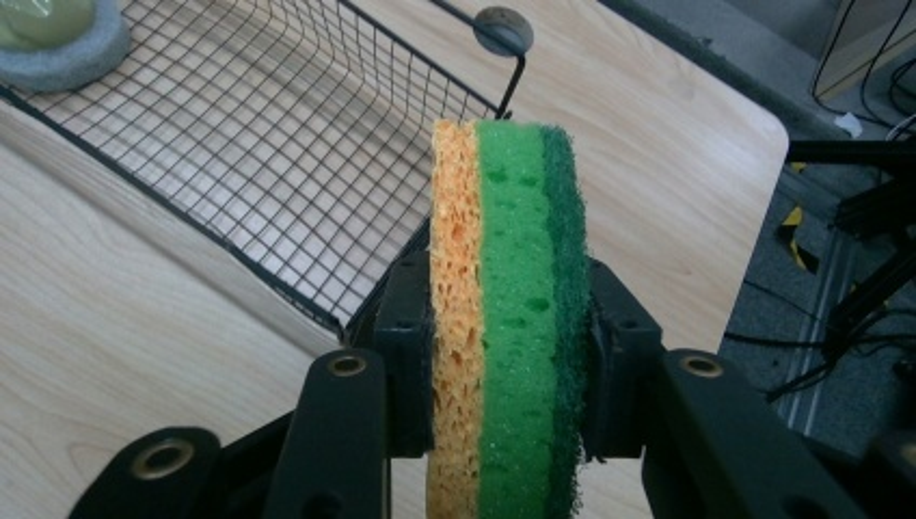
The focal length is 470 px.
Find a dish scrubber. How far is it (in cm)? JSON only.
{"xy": [506, 243], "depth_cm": 8.1}
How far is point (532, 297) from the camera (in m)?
0.078
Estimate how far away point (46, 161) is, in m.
0.270
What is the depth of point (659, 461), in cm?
7.0
